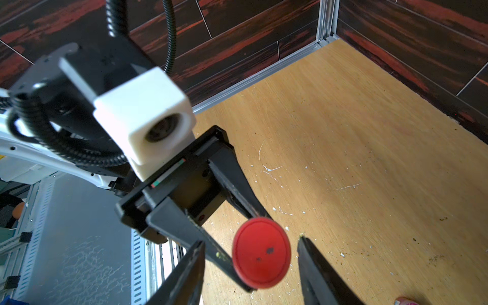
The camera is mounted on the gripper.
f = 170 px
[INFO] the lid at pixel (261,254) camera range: 4 in
